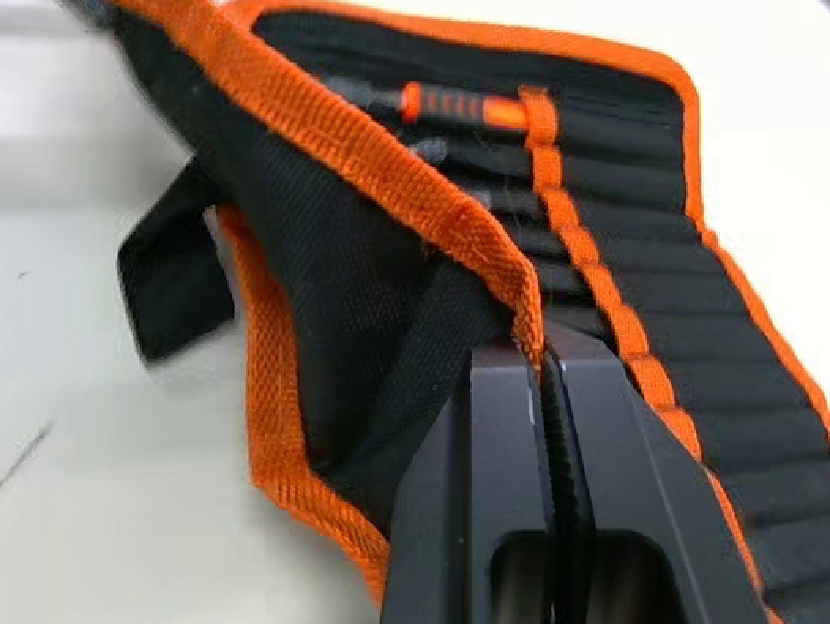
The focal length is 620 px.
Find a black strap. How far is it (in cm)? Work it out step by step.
Position in the image: (177, 296)
Edge pixels: (167, 191), (181, 348)
Size in pixels = sqrt((181 - 167)^2 + (348 - 191)^2) = 158 px
Real size ≈ 3.6 cm
Depth = focal length * real size / size in pixels = 620 * 3.6 / 158 = 14.1 cm
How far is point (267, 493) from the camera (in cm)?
11.8
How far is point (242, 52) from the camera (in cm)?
11.5
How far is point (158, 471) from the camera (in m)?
0.117
